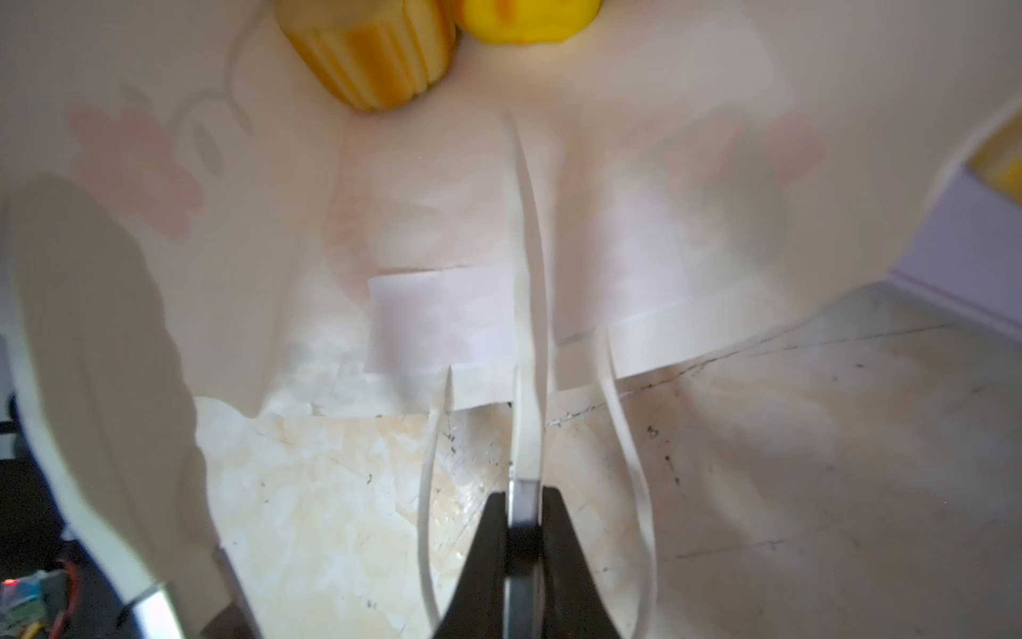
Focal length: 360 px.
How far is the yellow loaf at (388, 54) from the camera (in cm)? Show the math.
Physical size ≈ 7.0 cm
Edge pixels: (299, 54), (451, 54)
Size in pixels = 451 - 299 = 152 px
Distance = focal length × physical size / size in pixels = 360 × 7.0 / 152 = 16.6 cm
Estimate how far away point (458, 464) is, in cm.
15.9
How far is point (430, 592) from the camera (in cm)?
15.1
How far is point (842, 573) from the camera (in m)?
0.11
